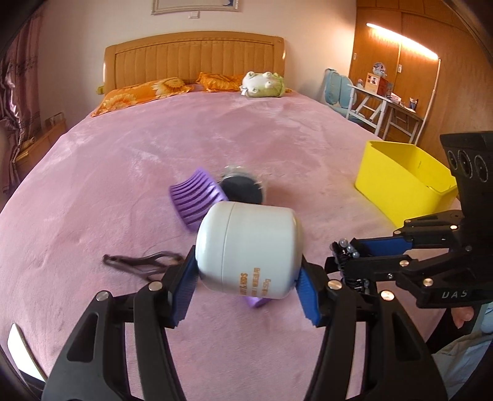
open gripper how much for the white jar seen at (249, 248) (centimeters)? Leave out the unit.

5.7

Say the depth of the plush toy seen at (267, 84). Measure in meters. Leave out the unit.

1.094

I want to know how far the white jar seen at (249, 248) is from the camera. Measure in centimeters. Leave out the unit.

9.5

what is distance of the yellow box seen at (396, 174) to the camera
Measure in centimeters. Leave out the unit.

28.4

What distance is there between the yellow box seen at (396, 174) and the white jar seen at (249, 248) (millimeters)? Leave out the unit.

362

